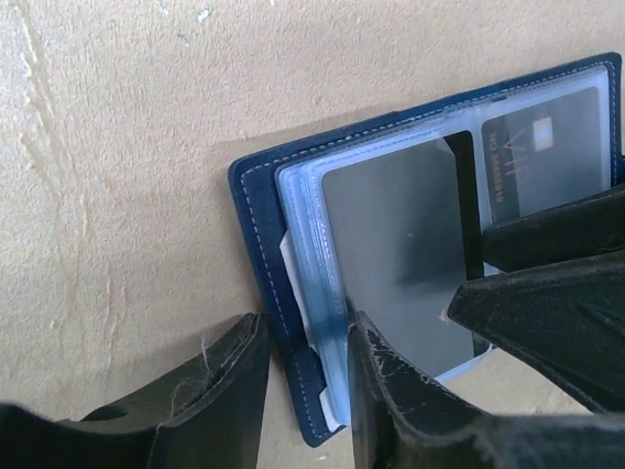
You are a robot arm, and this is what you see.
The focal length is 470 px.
Query: Along the line the hand is pointing, how far ahead of the fingertips does the thin credit card near (x=543, y=149) lie? Round it. Don't use digits.
Result: Six centimetres
Query: How far should the hand move laterally to line up with the grey card near (x=391, y=193)? Round it. Don't use digits.
Result: Three centimetres to the right
Query: How should I move, left or right, to get my gripper in line with the thin credit card near (x=543, y=149)?
Result: Right
Query: Forward gap along the gripper's pointing direction between gripper tips and the grey card near (x=391, y=193)? Round it. Don't use digits.
Result: Three centimetres
